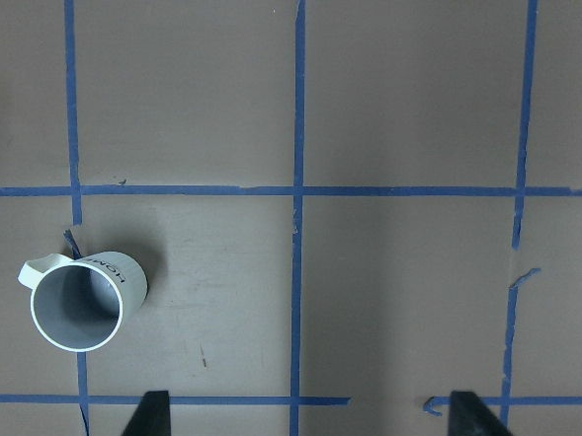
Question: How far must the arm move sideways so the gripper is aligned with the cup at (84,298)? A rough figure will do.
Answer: 22 centimetres left

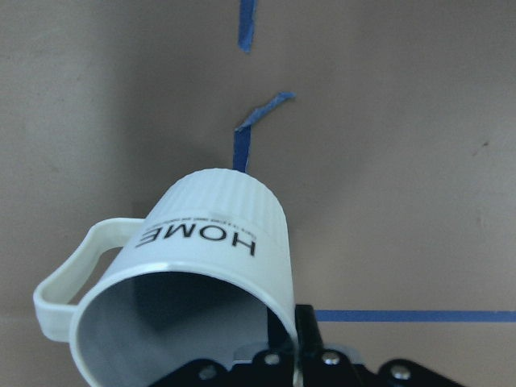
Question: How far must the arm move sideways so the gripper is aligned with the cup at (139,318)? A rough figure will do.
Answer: 7 centimetres left

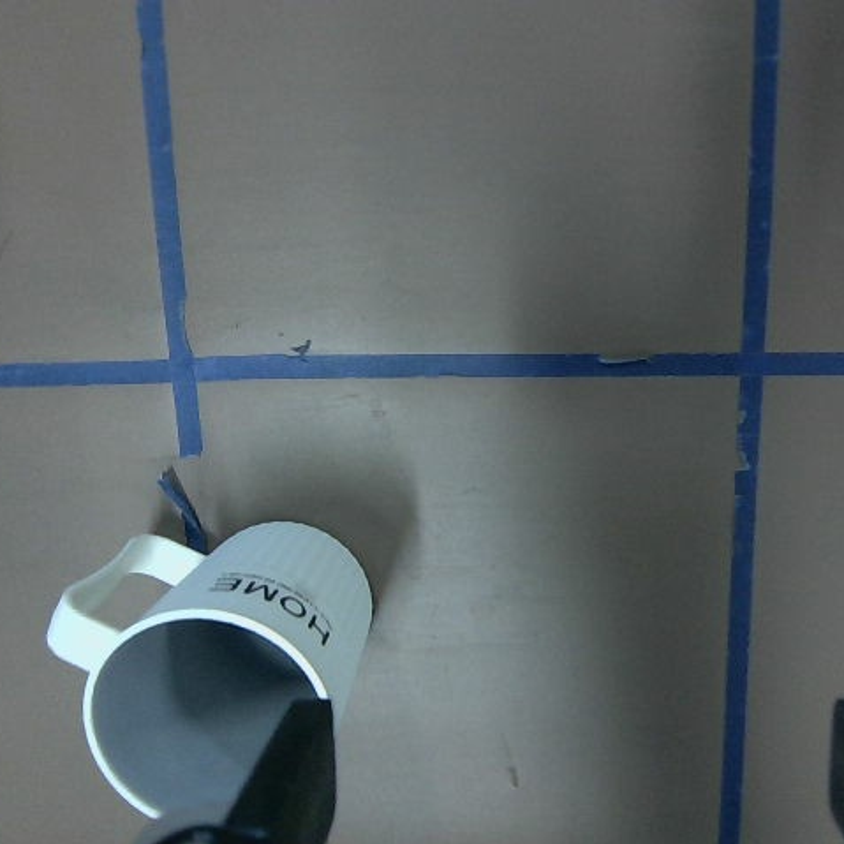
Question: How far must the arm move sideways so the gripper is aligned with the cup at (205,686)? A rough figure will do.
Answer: 14 centimetres left

